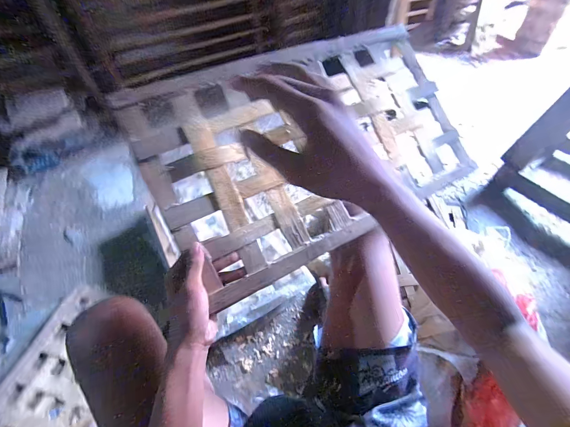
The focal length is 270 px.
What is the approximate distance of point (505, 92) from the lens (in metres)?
1.274

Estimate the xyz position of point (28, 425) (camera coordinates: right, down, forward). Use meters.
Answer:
(-0.655, 0.541, 0.687)

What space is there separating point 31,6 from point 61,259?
96.5 cm

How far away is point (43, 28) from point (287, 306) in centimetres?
143.2

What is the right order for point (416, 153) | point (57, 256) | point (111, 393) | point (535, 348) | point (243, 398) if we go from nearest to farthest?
1. point (535, 348)
2. point (111, 393)
3. point (416, 153)
4. point (243, 398)
5. point (57, 256)

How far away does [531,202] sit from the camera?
1088mm

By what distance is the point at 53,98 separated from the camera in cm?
116.7

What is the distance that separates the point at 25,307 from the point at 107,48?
1138 millimetres

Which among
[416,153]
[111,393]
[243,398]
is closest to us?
[111,393]

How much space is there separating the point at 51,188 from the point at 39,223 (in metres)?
0.176

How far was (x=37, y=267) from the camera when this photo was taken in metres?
0.929

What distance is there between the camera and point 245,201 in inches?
15.10

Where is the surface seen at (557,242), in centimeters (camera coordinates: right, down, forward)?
(105.6, 11.3, 104.2)

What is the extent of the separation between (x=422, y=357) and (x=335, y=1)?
1.447 m

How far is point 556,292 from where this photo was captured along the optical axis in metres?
0.889

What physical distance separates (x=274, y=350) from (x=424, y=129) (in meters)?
0.708

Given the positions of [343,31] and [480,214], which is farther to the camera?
[343,31]

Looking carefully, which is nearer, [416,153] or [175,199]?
[175,199]

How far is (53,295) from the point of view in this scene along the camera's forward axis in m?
0.879

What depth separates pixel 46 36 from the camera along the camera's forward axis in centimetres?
108.4

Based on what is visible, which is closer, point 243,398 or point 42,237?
point 243,398

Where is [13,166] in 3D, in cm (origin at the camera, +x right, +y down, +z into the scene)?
(-111.9, -19.5, 111.0)

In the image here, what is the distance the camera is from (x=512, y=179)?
1112 millimetres
